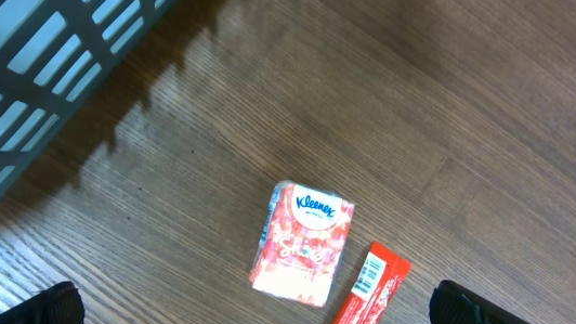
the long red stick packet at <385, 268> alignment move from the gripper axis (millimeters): right by 98, then down by 110
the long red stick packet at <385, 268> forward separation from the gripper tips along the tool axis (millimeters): 141
